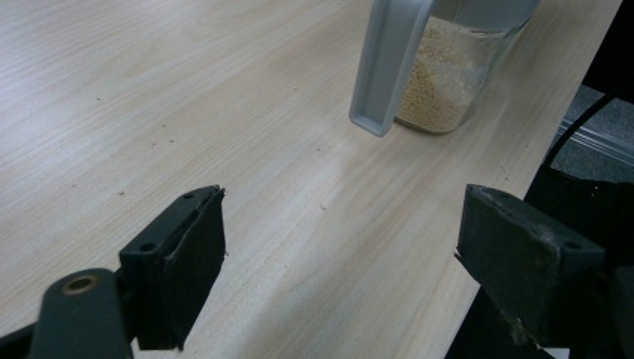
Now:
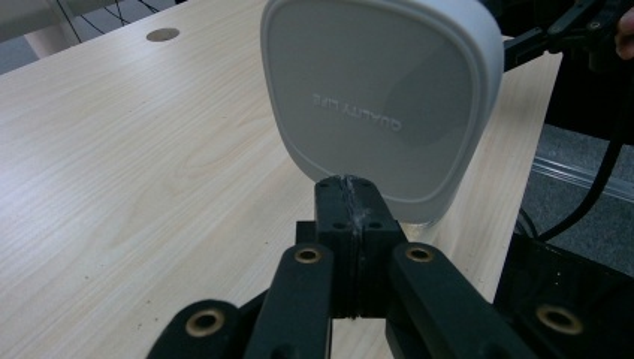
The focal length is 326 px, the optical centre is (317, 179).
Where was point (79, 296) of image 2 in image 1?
[91, 114]
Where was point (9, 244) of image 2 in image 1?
[16, 62]
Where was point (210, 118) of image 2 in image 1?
out of view
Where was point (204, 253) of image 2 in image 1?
[226, 91]
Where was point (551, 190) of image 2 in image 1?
[572, 154]
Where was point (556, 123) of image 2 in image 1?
[592, 84]
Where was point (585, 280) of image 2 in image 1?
[622, 196]
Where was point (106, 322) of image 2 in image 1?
[119, 138]
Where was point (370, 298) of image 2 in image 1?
on the gripper
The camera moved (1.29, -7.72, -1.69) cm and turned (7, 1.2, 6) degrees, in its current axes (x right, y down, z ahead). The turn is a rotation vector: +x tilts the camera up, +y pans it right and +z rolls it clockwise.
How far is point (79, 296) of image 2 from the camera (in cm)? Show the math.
Same point in image 1: (91, 114)
Lens distortion: small
Without the rotation = (91, 114) rotated by (-7, -1.2, -6) degrees = (80, 178)
Shift in y = 178 - 296 = -118 px
Pixels from centre = 178 - 179 = -1 px
Depth = (focal length * move down - pixels from centre * move ahead) / shift = (326 * (-7.72) - (-1) * (-1.69)) / (-118) = (-2516.72 - 1.69) / (-118) = -2518.41 / (-118) = 21.3 cm
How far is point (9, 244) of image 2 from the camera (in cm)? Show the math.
Same point in image 1: (16, 62)
Lens distortion: small
Without the rotation = (16, 62) rotated by (-7, -1.2, -6) degrees = (4, 135)
Shift in y = 135 - 244 = -109 px
Pixels from centre = 135 - 179 = -44 px
Depth = (focal length * move down - pixels from centre * move ahead) / shift = (326 * (-7.72) - (-44) * (-1.69)) / (-109) = (-2516.72 - 74.36) / (-109) = -2591.08 / (-109) = 23.8 cm
